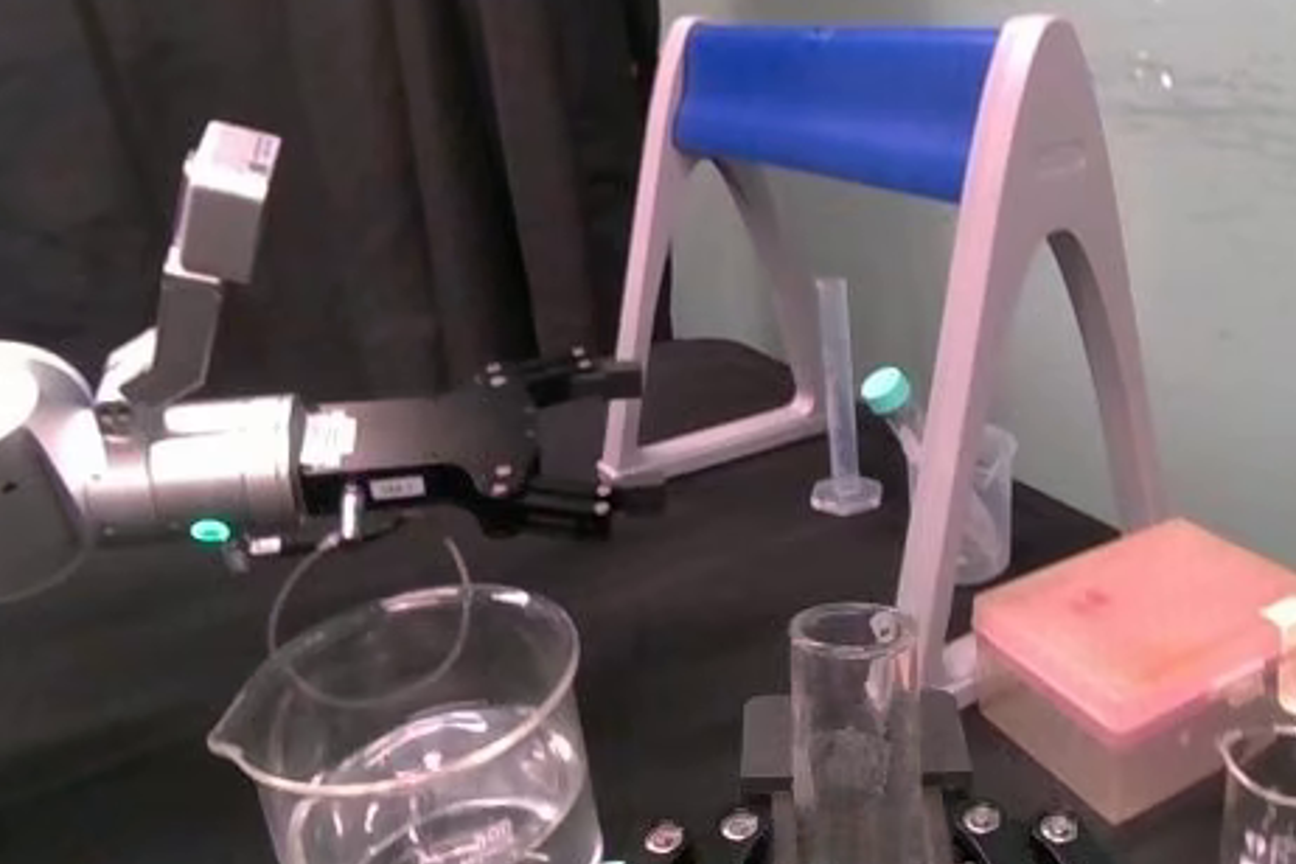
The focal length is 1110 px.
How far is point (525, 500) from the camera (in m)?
0.450
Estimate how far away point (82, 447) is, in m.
0.421
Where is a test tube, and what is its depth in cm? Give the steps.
Position in the image: (859, 770)
Endpoints: (796, 779), (919, 776)
Size in the image = sqrt((919 - 796)**2 + (779 - 776)**2) = 123 px
Physical size ~ 1.7 cm
Distance from the camera = focal length * physical size / size in the image = 1110 * 1.7 / 123 = 15.3 cm
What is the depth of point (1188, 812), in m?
0.396
